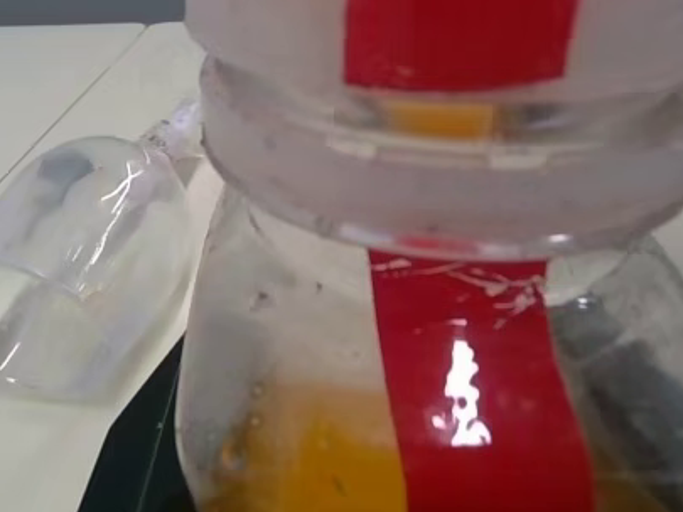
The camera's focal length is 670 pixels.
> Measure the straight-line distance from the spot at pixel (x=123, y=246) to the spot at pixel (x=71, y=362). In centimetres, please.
About 4.3 cm.
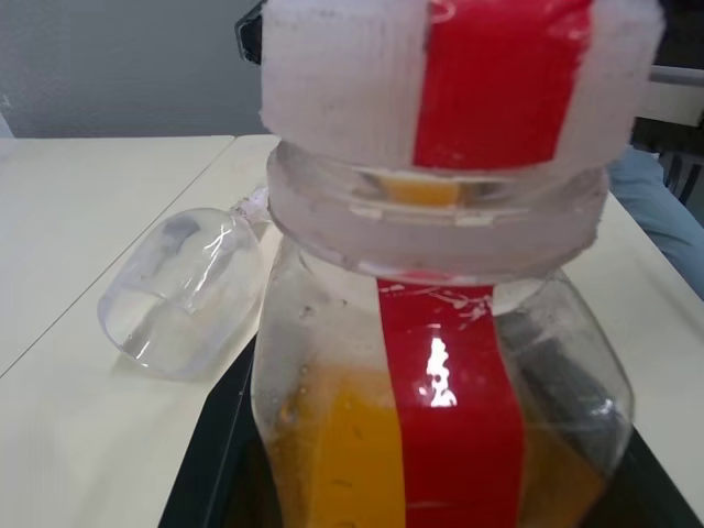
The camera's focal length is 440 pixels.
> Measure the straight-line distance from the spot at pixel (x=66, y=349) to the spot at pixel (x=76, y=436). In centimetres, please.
About 6.8 cm.
